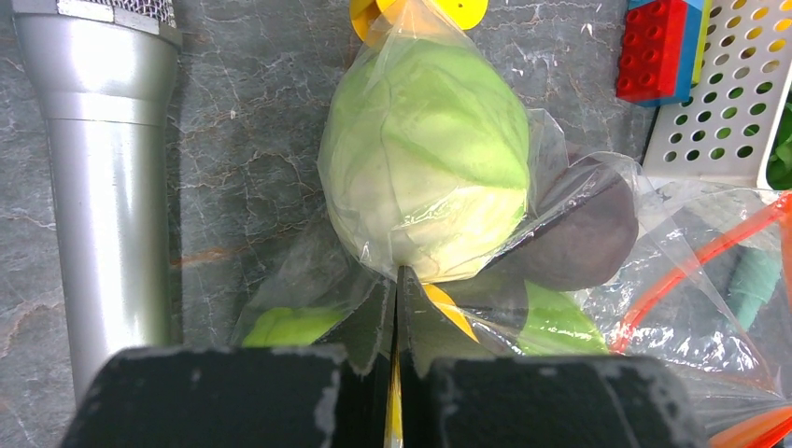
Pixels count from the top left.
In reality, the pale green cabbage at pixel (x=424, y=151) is 0.076 m wide.
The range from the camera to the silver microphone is 0.122 m.
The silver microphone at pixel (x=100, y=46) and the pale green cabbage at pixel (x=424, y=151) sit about 0.105 m from each other.
